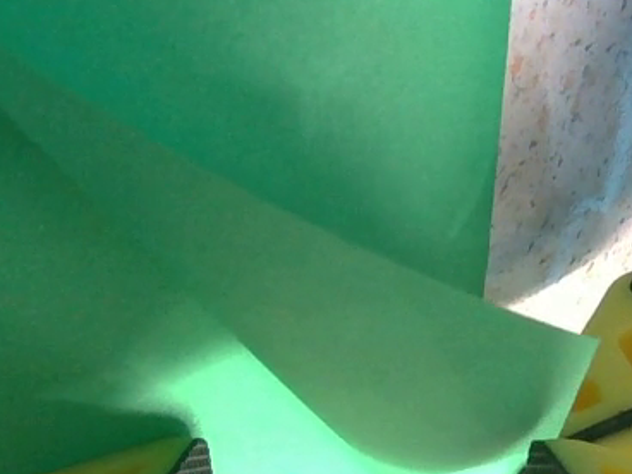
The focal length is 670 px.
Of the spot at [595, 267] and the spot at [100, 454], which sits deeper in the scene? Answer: I think the spot at [595, 267].
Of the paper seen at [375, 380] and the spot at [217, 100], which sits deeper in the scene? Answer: I think the paper seen at [375, 380].
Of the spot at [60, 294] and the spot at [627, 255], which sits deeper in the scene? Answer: I think the spot at [627, 255].
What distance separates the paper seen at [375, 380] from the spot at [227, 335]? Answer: About 24 millimetres.
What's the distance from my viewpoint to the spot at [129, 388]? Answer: Approximately 83 millimetres.
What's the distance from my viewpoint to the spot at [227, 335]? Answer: 91 millimetres from the camera.
